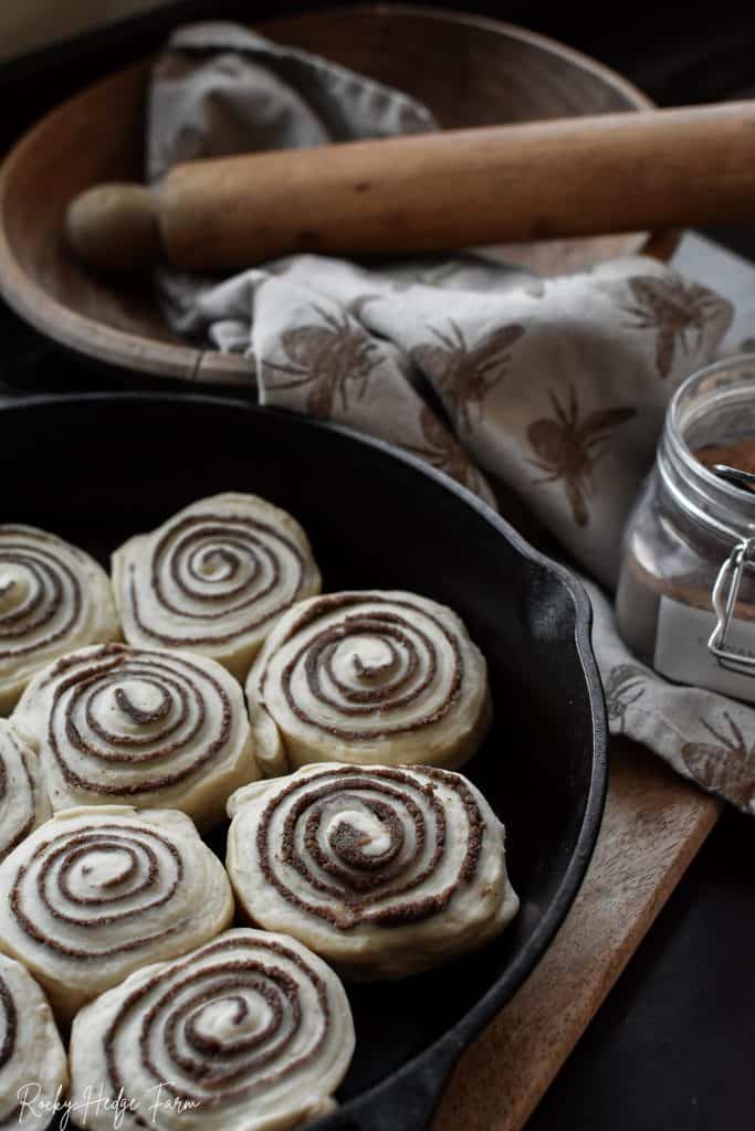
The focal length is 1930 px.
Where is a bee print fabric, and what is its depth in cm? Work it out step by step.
Pixel: (433, 318)
Edges: (153, 105), (642, 472)
Size in the image = sqrt((642 - 153)^2 + (472 - 105)^2) = 611 px
True size ≈ 22.1 cm
Distance = focal length * true size / size in the image = 1930 * 22.1 / 611 = 69.8 cm
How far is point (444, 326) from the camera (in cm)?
69.1
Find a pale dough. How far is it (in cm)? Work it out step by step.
Pixel: (371, 865)
Edges: (229, 841), (514, 892)
Size in the image = sqrt((514 - 229)^2 + (892 - 841)^2) = 290 px
True size ≈ 8.6 cm
Distance = focal length * true size / size in the image = 1930 * 8.6 / 290 = 57.2 cm
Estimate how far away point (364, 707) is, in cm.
62.1
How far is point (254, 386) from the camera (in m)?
0.69
